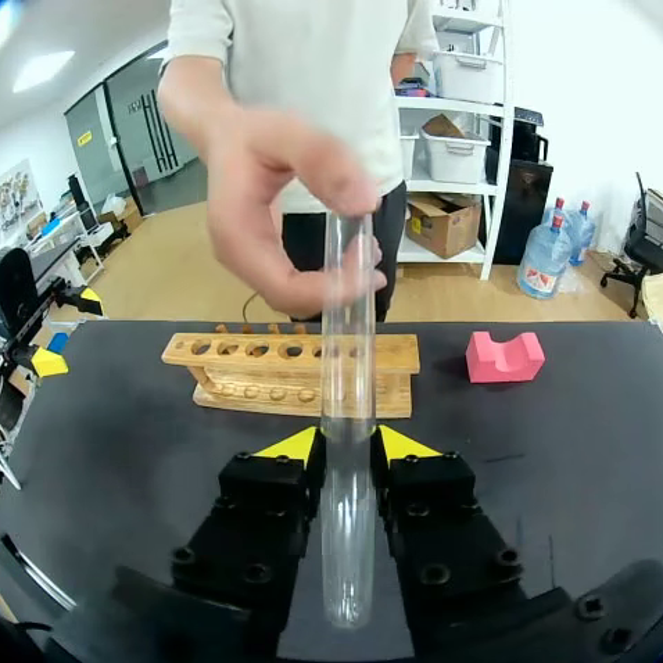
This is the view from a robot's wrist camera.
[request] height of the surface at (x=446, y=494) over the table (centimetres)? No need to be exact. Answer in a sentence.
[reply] It's 18 centimeters up.
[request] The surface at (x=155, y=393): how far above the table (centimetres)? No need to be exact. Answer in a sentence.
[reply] It's 0 centimeters up.
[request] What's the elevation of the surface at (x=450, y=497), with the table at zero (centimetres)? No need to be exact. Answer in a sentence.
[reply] It's 18 centimeters up.
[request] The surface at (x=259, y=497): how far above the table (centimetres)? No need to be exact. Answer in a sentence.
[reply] Its height is 19 centimeters.
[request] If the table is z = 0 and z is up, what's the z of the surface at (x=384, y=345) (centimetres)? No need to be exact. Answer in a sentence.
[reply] Its height is 9 centimeters.
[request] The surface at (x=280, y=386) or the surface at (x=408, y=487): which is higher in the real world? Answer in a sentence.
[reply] The surface at (x=408, y=487) is higher.
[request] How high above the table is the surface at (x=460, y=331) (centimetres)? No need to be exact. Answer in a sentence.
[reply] It's 0 centimeters up.
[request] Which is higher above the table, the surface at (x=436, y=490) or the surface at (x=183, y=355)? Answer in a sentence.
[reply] It's the surface at (x=436, y=490).
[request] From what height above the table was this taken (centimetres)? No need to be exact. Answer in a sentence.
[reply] It's 27 centimeters up.
